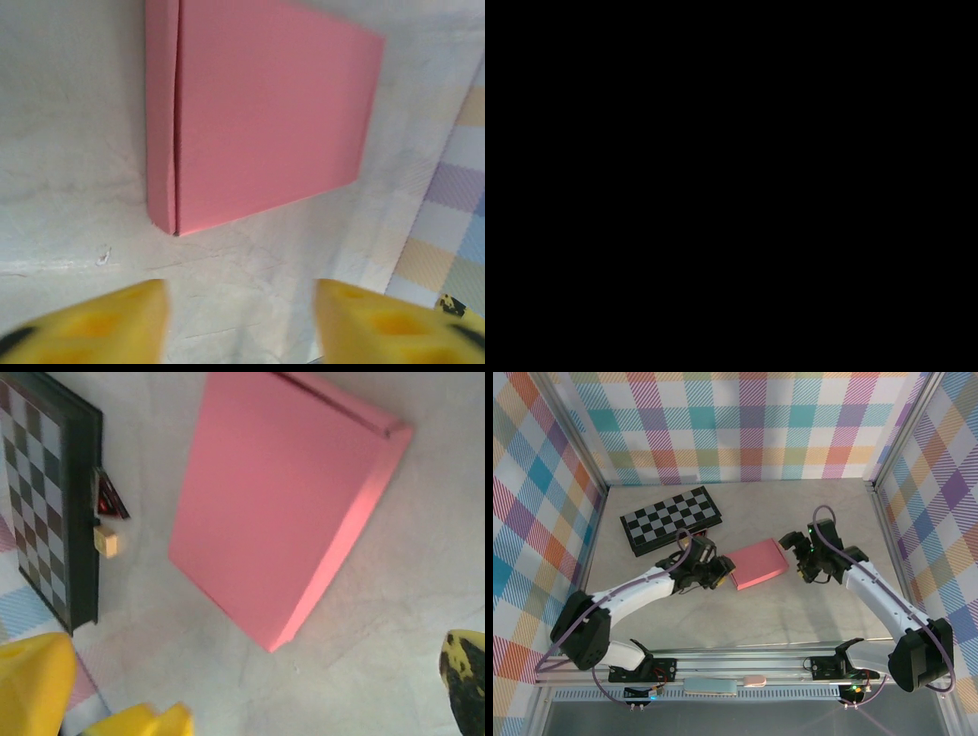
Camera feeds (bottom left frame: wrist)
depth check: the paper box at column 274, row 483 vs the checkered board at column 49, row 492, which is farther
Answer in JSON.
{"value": "checkered board"}
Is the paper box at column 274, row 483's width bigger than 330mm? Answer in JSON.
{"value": false}
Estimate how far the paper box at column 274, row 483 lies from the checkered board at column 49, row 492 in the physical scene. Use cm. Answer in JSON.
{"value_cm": 34.2}
